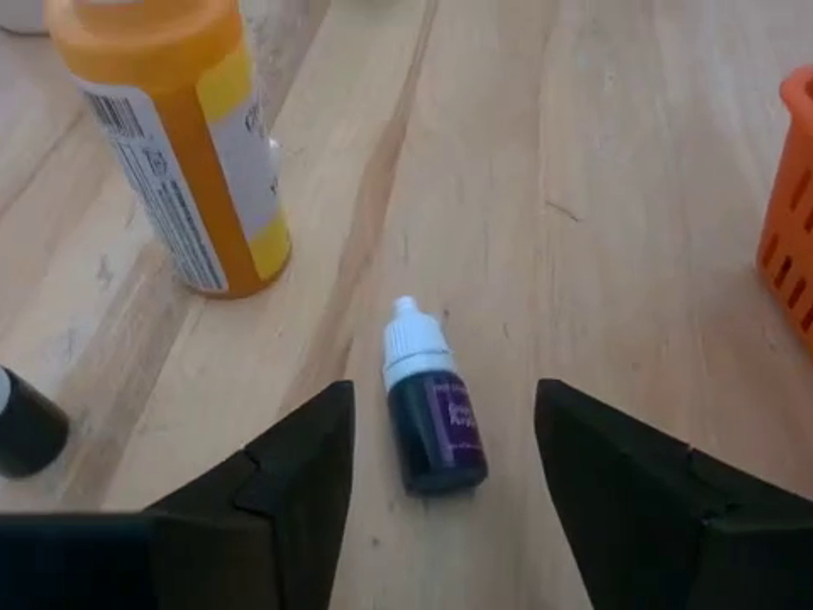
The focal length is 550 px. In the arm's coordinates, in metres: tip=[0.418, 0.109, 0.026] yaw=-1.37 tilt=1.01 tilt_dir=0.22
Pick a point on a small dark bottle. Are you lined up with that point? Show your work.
Small dark bottle: pixel (432, 422)
Going straight down, the gripper lands at: (441, 429)
Offset right in the image ≈ -0.002 m
Offset up in the image ≈ 0.001 m
Image right, in the arm's axes = (cos(yaw), sin(yaw)) = (cos(-1.37), sin(-1.37)) = (0.199, -0.980)
Image up, in the arm's axes = (-sin(yaw), cos(yaw)) = (0.980, 0.199)
Move = offset right * image right + offset up * image up = -0.002 * (0.199, -0.980) + 0.001 * (0.980, 0.199) = (0.001, 0.002) m
Goal = tip + move = (0.418, 0.109) + (0.001, 0.002) = (0.419, 0.111) m
Distance to move = sqrt(0.001^2 + 0.002^2) = 0.002 m
Lined up (within 0.02 m)? 0.002 < 0.02, so yes
